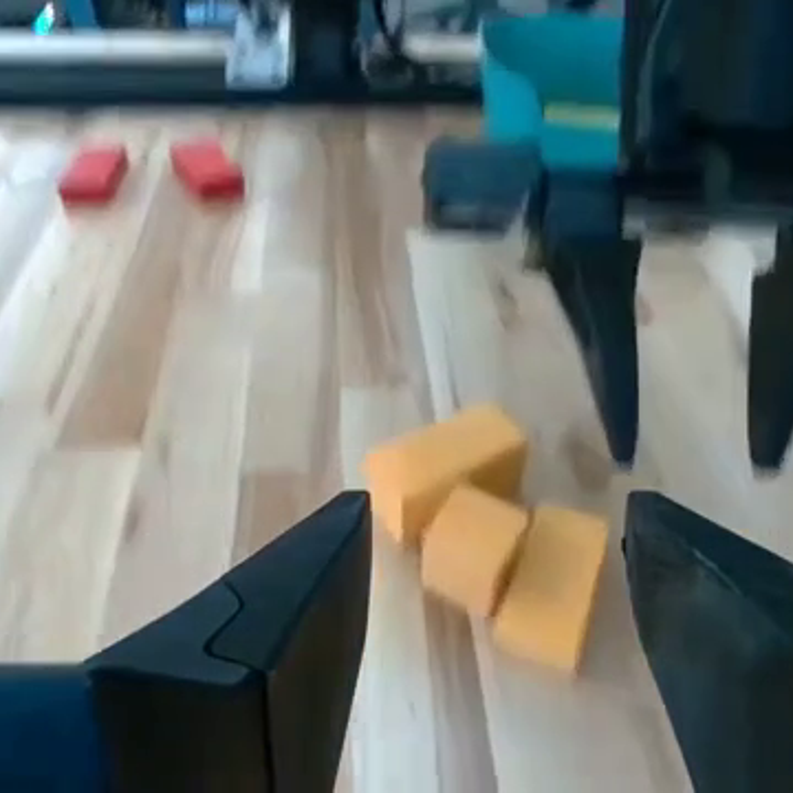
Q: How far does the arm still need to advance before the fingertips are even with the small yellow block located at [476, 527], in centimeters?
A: 12.6 centimeters.
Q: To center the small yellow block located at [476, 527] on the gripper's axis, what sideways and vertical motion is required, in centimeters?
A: Right by 0.2 centimeters, then down by 7.2 centimeters.
